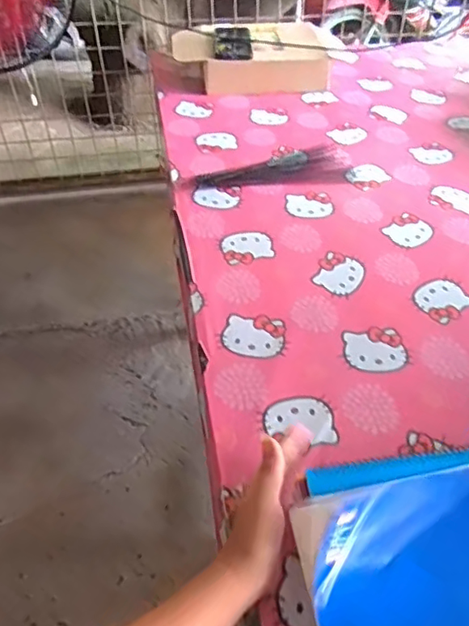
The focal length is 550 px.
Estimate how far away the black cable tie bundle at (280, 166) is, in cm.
96.8
